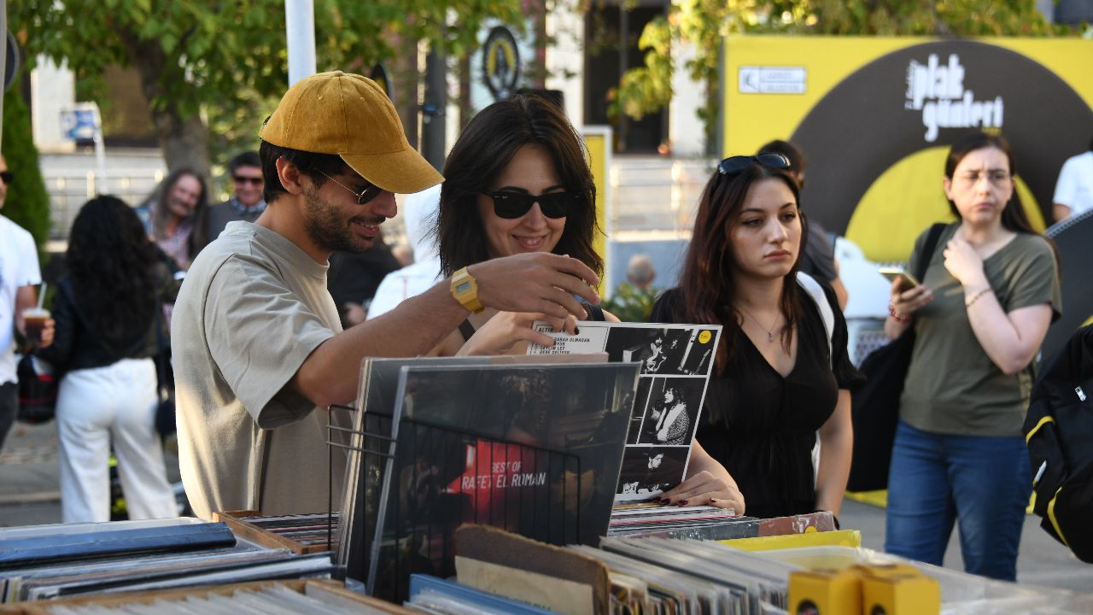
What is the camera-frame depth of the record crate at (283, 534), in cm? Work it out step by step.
Edges: (211, 519), (337, 522)
Real size parallel to the image plane ≈ 19.1 cm
Apparent size = √((337 - 211)² + (522 - 519)²) = 126 px
Focal length ≈ 1310 px
Depth = focal length × real size / apparent size = 1310 × 19.1 / 126 = 198.6 cm
